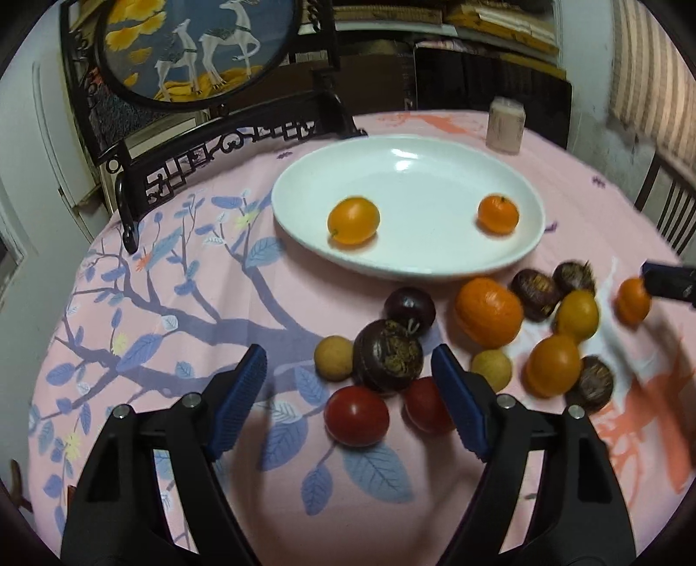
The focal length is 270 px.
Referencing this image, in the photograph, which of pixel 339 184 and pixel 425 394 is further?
pixel 339 184

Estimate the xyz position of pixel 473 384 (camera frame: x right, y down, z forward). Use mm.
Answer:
(45, 39, 83)

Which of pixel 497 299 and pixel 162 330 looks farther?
pixel 162 330

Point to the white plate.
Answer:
(434, 174)

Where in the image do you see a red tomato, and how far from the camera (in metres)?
(357, 416), 0.109 metres

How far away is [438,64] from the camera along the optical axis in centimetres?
186.7

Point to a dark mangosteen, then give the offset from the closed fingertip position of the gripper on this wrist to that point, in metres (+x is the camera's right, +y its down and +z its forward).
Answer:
(387,356), offset (0.019, 0.004, -0.007)

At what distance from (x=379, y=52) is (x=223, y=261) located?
46.13 inches

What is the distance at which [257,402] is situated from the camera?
13.4cm

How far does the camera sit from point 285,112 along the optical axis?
0.356 m

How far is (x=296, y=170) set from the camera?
266 millimetres

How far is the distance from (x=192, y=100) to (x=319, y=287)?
319 mm

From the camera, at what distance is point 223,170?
0.373 meters

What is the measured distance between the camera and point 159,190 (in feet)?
1.015

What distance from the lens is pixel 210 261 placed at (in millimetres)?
220

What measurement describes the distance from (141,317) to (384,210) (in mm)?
250

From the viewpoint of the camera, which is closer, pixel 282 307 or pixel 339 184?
pixel 282 307

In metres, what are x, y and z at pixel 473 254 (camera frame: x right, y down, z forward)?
(0.099, -0.017, 0.195)

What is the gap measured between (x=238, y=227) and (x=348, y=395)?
0.683ft

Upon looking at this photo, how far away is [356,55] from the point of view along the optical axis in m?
0.807
